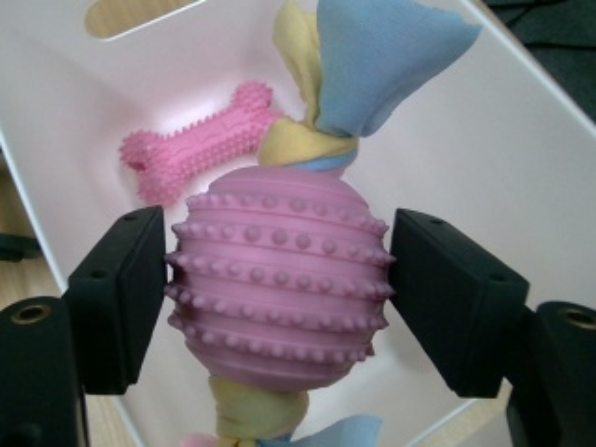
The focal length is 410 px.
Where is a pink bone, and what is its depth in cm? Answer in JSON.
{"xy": [200, 155], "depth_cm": 27.2}
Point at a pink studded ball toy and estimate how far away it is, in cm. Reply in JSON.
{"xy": [280, 284], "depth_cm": 7.2}
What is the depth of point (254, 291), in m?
0.074
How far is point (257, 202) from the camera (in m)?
0.077
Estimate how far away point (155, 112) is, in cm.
29.5
